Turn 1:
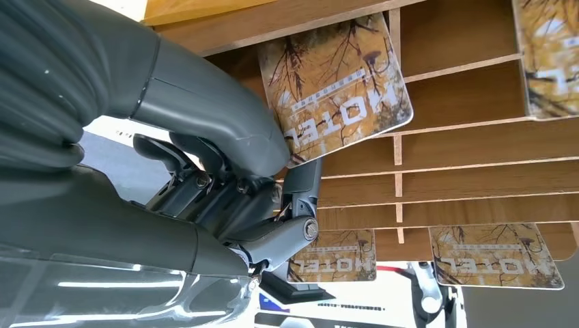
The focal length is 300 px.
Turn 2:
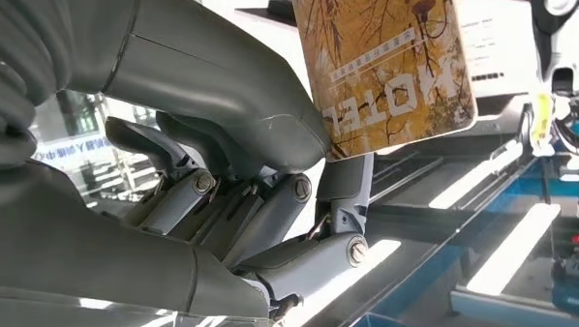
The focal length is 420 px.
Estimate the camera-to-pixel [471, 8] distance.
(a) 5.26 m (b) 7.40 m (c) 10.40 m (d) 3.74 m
(b) 7.40 m
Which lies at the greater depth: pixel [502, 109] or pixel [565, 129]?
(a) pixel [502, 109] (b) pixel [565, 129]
(a) pixel [502, 109]
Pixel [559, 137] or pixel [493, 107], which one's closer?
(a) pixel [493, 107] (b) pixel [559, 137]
(b) pixel [559, 137]
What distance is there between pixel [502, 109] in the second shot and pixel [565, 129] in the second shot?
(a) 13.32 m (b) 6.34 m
(b) 6.34 m
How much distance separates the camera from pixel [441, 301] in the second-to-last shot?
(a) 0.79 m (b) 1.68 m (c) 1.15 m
(b) 1.68 m
